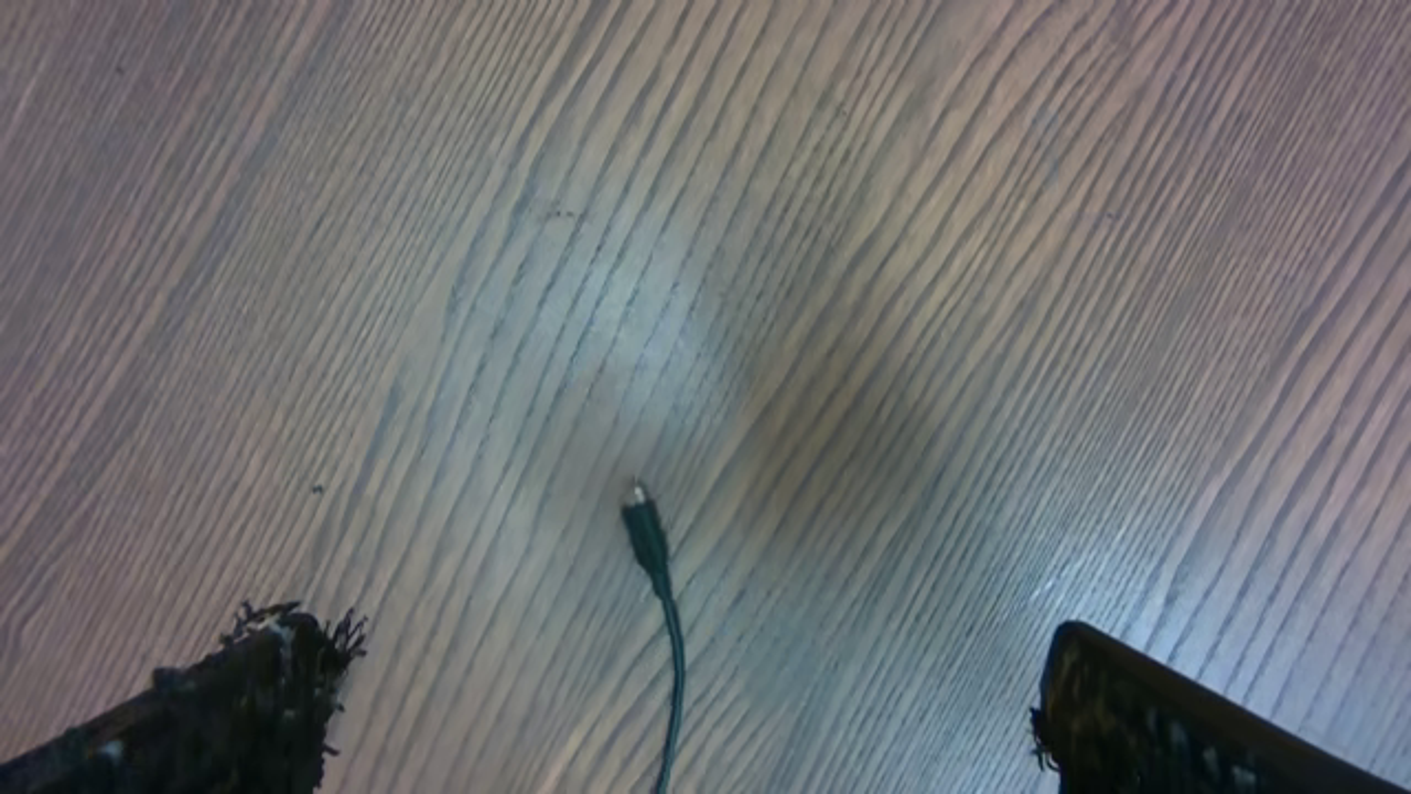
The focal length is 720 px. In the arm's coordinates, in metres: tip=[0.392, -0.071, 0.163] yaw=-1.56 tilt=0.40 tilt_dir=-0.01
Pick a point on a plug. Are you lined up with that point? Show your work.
Plug: at (642, 523)
Spot straight below the gripper: (697, 473)
Error right in the picture ≈ -0.020 m
Error up in the picture ≈ -0.019 m
Picture right, in the arm's axes = (cos(yaw), sin(yaw)) = (cos(-1.56), sin(-1.56)) = (0.011, -1.000)
Picture up, in the arm's axes = (-sin(yaw), cos(yaw)) = (1.000, 0.011)
Move = error right × picture right + error up × picture up = -0.020 × (0.011, -1.000) + (-0.019) × (1.000, 0.011) = (-0.019, 0.020) m
New position = tip + move = (0.392, -0.071) + (-0.019, 0.020) = (0.373, -0.051) m
Distance to move = √((-0.019)² + 0.020²) = 0.028 m
Lined up (within 0.02 m)? 0.028 ≥ 0.02, so no
